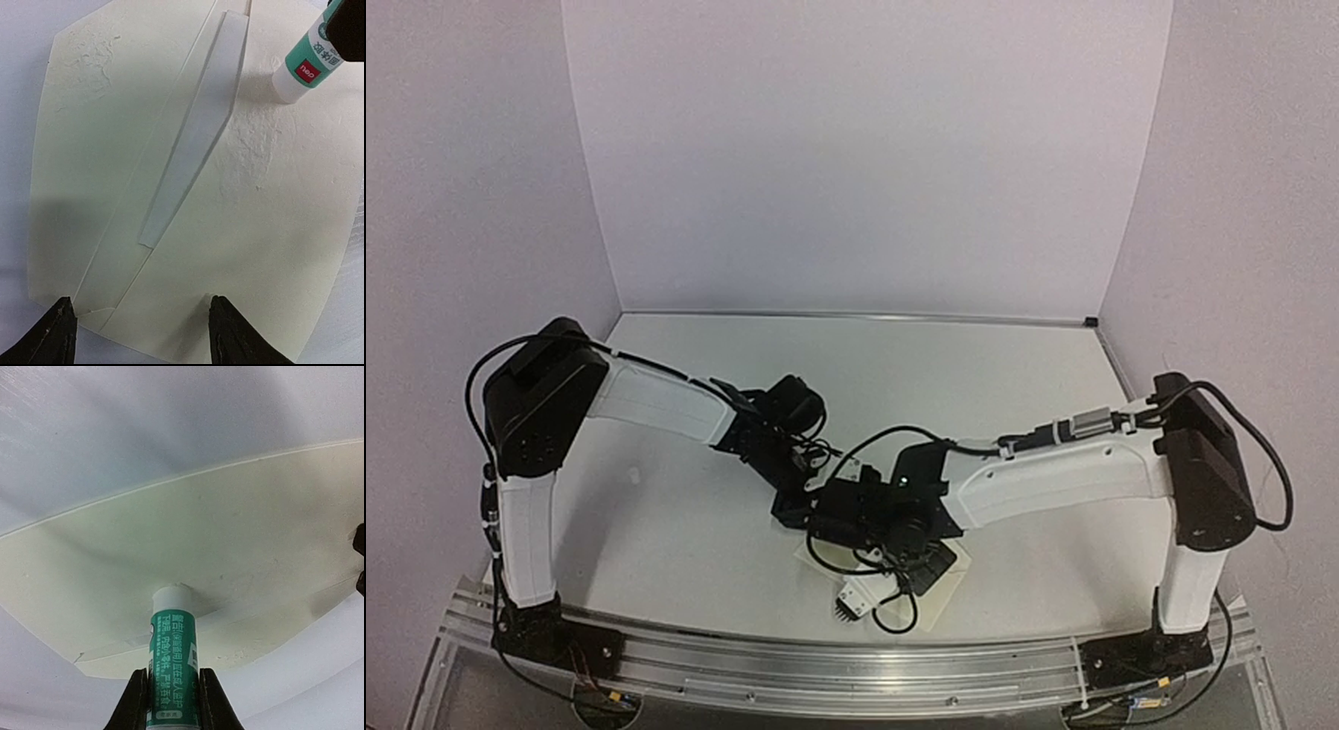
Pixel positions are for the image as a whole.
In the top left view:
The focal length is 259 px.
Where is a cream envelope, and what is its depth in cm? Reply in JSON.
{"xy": [265, 227], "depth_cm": 9.9}
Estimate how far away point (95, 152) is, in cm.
10.4
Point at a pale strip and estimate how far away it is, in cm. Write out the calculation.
Pixel: (197, 137)
Endpoints: (182, 125), (217, 139)
Size in the image = √((217 − 182)² + (139 − 125)²) = 38 px
Real size ≈ 1.6 cm
Distance from the camera = focal length × real size / size in the image = 259 × 1.6 / 38 = 10.9 cm
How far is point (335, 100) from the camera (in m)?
0.109
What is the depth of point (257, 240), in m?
0.099
